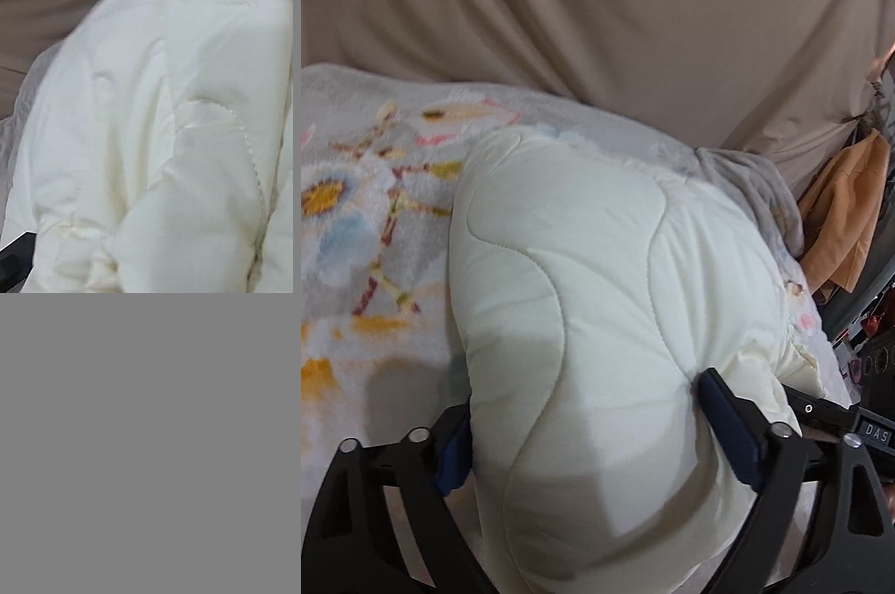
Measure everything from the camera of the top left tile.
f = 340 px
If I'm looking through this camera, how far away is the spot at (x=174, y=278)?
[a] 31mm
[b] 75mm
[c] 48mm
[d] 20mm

b

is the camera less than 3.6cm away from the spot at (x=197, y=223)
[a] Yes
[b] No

b

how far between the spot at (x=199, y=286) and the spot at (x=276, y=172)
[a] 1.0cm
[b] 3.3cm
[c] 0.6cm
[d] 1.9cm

b

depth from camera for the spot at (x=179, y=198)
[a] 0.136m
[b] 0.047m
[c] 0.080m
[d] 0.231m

c

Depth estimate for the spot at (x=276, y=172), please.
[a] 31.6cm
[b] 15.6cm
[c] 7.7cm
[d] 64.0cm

c

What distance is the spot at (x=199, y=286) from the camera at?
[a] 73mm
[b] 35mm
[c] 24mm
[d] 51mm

a

